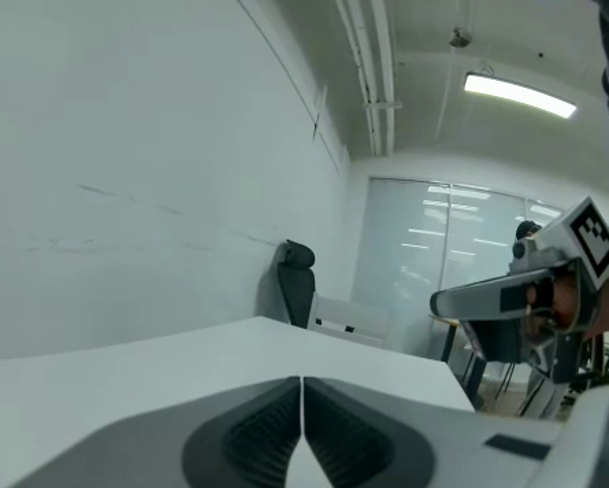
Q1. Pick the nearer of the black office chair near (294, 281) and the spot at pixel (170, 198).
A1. the spot at pixel (170, 198)

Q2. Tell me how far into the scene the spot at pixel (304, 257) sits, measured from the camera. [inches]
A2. 54.4 inches

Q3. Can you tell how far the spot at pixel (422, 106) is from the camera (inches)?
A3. 104.2 inches

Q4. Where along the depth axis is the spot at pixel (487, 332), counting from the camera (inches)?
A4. 5.8 inches

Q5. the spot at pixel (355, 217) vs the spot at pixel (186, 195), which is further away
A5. the spot at pixel (355, 217)

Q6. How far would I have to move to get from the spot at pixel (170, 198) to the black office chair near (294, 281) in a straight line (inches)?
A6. 33.4 inches

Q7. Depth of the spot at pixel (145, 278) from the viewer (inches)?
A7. 21.3 inches

